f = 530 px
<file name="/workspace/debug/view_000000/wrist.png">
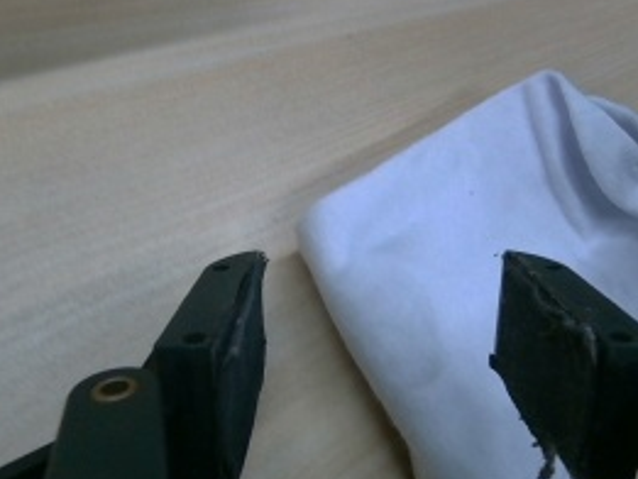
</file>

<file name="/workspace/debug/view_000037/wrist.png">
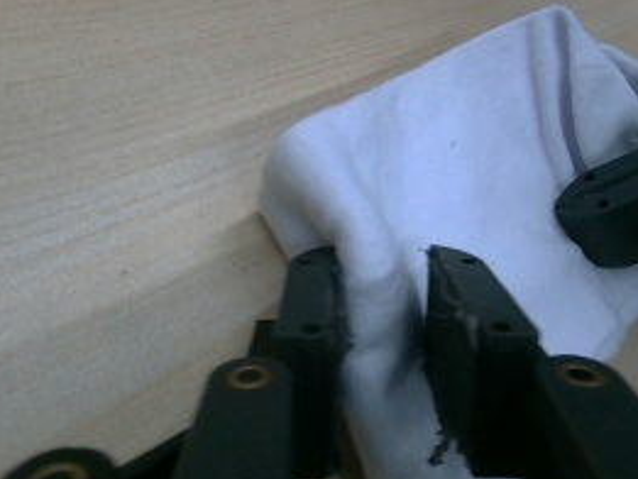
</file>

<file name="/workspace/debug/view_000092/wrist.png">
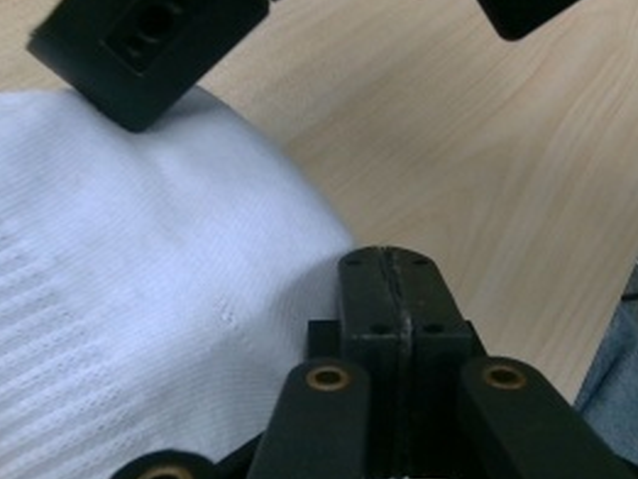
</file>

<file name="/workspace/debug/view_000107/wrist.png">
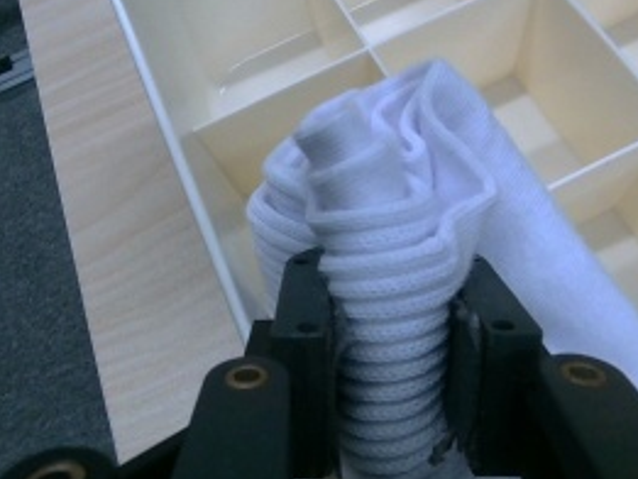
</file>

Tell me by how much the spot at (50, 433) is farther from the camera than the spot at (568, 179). Approximately 68.0 cm.
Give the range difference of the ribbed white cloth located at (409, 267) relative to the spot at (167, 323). I'd say -10.8 cm.
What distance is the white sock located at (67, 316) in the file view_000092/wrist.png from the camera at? That's 8.5 cm.
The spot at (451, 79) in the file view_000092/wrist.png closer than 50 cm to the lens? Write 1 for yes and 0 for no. 1
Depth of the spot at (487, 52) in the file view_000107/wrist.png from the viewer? It's about 18.2 cm away.
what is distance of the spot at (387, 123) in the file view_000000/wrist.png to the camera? Somewhere near 17.4 cm.
